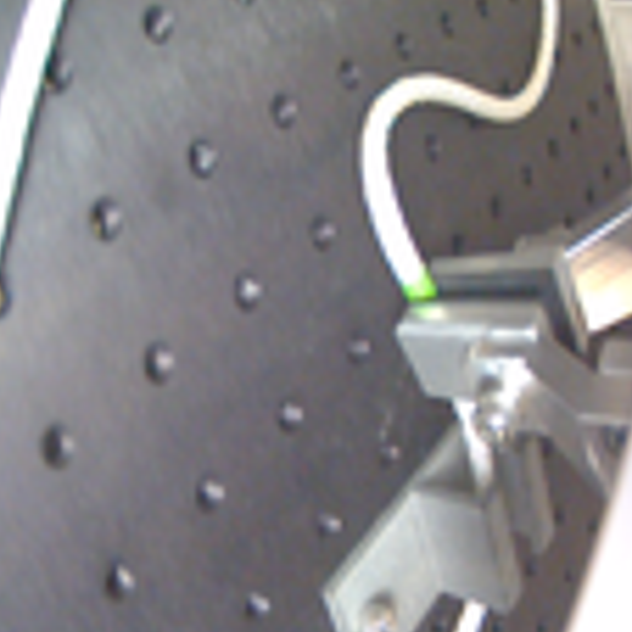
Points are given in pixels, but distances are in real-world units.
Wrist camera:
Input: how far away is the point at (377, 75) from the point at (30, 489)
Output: 11.6 centimeters
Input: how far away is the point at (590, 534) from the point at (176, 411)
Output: 19.3 centimeters
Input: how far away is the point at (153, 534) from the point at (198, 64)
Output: 7.5 centimeters
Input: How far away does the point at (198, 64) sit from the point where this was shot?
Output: 12.3 centimeters
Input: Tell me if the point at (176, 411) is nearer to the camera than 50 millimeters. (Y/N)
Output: N
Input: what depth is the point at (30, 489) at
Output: 10.0 centimeters
